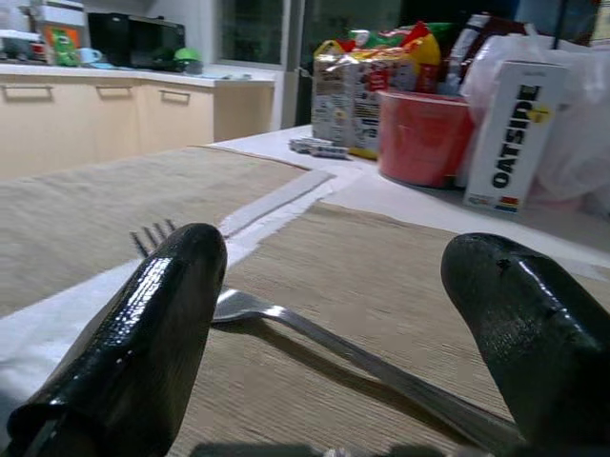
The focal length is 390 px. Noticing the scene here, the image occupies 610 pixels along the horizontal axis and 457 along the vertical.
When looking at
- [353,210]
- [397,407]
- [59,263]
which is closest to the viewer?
[397,407]

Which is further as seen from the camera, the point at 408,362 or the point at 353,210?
the point at 353,210

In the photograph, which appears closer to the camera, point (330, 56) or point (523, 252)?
point (523, 252)

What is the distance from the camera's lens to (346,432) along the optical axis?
0.365 feet

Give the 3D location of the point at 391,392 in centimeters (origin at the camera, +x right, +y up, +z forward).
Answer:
(2.8, -5.7, 12.7)

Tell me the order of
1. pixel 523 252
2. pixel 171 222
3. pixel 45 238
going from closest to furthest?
pixel 523 252
pixel 45 238
pixel 171 222

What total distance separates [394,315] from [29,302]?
153 millimetres

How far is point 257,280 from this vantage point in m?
0.19

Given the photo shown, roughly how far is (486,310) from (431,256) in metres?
0.15

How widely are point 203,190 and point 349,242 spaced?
13.3 cm

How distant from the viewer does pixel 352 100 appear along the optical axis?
0.48 metres

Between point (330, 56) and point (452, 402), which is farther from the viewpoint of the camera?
point (330, 56)

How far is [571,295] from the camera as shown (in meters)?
0.07

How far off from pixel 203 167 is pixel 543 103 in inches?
11.60

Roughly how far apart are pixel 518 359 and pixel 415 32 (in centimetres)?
48.2

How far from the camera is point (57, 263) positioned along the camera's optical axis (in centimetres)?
18.5

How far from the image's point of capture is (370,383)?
13.0 cm

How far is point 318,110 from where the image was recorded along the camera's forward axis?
1.717 feet

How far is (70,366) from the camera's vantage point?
0.05m

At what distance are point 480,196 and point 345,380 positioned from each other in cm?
25.5

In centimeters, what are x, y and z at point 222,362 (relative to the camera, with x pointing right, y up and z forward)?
(-3.0, -4.9, 13.4)

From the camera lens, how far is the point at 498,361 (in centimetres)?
8.0

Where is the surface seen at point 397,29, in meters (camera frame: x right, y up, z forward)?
(0.130, 0.278, 0.552)
